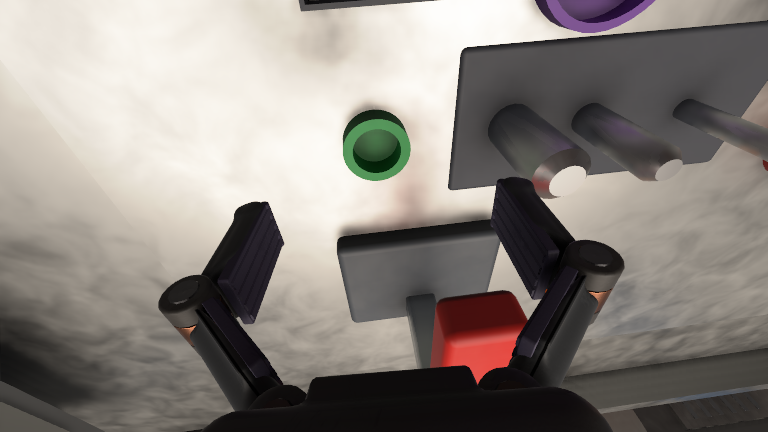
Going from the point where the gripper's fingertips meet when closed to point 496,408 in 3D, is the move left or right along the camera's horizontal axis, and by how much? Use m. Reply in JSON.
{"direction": "right", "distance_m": 0.018}

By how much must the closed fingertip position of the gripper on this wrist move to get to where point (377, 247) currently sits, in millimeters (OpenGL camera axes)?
(-7, -35, -184)

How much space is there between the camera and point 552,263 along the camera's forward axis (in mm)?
96

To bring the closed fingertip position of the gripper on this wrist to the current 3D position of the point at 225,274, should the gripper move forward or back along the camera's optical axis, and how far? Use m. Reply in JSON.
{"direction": "back", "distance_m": 0.039}

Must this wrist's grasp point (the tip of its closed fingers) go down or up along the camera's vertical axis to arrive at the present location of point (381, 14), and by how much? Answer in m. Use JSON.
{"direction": "up", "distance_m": 0.135}

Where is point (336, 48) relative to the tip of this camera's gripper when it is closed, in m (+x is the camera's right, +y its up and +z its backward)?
(-0.034, 0.117, -0.082)

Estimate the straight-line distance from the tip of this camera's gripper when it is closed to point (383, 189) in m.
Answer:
0.17

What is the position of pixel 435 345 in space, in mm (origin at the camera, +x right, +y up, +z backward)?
(30, -74, -176)

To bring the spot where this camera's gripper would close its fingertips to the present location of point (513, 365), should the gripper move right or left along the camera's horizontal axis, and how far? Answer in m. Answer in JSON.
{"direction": "right", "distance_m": 0.032}

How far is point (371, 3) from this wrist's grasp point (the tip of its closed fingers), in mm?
135

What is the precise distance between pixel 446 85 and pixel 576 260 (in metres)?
0.19

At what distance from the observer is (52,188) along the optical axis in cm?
31.0

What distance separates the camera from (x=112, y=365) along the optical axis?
529 millimetres

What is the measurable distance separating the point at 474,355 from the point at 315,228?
214 millimetres

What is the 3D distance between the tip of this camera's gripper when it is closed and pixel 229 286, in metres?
0.07

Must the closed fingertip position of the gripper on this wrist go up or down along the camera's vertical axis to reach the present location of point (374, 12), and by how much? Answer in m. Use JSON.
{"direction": "up", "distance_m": 0.136}

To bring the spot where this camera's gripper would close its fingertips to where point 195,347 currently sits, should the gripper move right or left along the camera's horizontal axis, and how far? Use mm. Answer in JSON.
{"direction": "left", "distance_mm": 56}

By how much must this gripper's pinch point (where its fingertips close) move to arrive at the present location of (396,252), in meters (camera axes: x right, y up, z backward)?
(0.013, -0.040, -0.187)

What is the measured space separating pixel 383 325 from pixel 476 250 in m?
0.20

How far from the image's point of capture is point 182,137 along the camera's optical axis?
247 millimetres
